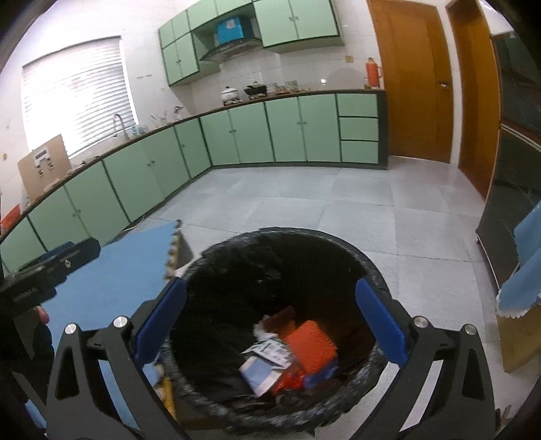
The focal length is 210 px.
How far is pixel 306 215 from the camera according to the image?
132.9 centimetres

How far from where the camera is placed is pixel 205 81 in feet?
7.712

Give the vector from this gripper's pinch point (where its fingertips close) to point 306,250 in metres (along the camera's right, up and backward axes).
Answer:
(0.061, -0.014, -0.235)

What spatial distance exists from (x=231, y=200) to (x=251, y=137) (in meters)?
0.841

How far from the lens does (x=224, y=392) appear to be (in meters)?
0.248

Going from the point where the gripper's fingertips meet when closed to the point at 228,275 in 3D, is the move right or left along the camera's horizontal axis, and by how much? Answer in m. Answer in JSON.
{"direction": "left", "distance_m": 0.081}

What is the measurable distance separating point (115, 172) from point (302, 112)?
1786 millimetres

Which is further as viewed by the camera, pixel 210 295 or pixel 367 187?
pixel 367 187

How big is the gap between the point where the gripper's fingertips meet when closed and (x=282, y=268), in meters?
0.269

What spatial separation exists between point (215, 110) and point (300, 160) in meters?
1.141

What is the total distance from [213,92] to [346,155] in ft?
6.657

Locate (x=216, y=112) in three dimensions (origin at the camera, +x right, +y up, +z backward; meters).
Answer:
(-0.629, 1.240, -2.074)

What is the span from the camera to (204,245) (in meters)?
1.260

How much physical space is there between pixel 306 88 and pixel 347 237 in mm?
1822

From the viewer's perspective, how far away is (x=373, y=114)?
1.458 m

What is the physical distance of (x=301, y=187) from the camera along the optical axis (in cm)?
167.6

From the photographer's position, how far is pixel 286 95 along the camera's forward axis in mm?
1692

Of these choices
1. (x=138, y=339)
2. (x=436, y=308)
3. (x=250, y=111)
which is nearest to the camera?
(x=138, y=339)

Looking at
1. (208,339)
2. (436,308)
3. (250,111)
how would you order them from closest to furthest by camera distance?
(208,339) < (436,308) < (250,111)

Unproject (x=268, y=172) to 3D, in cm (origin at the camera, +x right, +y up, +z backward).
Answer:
(-3.9, 50.2, -208.9)

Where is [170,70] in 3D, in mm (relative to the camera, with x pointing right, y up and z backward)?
(-1364, 2030, -1981)

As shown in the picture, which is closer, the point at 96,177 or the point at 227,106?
the point at 96,177

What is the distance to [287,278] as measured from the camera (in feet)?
1.308

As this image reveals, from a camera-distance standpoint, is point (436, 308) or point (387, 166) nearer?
point (436, 308)

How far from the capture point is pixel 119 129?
5.441 ft

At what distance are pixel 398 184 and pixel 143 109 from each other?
9.462ft

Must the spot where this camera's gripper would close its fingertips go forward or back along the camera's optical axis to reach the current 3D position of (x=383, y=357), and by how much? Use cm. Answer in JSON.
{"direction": "forward", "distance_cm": 3.0}
